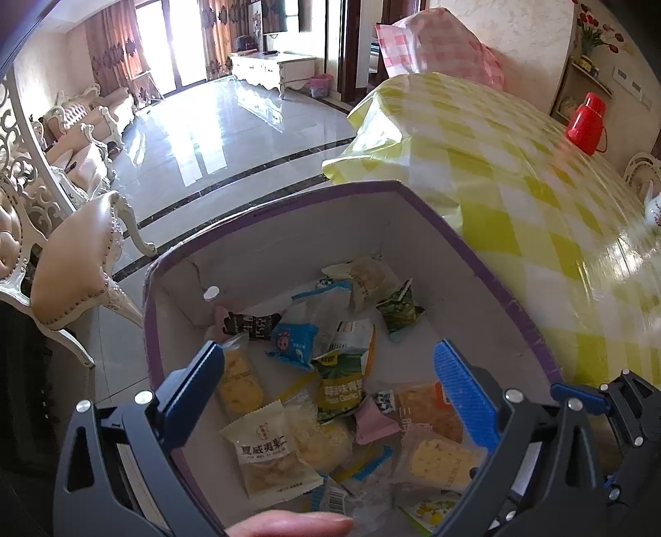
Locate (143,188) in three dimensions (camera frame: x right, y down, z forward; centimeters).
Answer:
(-142.6, -64.0, 149.1)

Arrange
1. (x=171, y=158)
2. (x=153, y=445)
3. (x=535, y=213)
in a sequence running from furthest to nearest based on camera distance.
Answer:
(x=171, y=158)
(x=535, y=213)
(x=153, y=445)

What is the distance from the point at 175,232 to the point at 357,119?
4.004 feet

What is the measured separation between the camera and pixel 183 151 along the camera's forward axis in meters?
1.776

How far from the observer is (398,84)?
0.438 meters

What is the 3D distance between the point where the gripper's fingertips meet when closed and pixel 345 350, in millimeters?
81

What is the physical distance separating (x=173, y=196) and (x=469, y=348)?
1780 millimetres

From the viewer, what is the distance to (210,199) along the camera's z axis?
1392 mm

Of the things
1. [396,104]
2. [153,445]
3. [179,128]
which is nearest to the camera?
[153,445]

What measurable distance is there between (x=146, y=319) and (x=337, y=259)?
20.6 centimetres

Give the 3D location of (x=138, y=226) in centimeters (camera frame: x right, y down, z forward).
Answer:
(-121.3, -28.9, 126.1)

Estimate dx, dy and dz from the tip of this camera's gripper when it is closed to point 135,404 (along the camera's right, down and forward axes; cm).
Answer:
(-5.9, 0.6, -7.8)

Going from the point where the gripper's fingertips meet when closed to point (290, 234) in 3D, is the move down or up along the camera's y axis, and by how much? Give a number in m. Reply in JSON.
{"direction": "up", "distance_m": 0.070}

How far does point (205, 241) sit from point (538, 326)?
277 mm

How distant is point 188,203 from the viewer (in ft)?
4.506

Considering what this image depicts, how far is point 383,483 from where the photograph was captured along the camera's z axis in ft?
0.470

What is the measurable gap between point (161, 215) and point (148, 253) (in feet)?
1.190

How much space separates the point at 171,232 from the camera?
123.5cm

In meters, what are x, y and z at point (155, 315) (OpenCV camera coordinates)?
(-0.126, 0.032, 0.151)

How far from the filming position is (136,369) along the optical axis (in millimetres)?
778

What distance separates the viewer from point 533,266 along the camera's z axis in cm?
16.3

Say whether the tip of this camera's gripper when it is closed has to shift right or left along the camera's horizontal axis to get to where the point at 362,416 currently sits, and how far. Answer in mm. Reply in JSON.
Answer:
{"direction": "right", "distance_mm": 27}

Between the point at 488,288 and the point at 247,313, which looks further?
the point at 247,313

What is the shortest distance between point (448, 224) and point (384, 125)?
195 mm

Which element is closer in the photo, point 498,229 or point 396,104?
point 498,229

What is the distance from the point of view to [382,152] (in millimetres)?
271
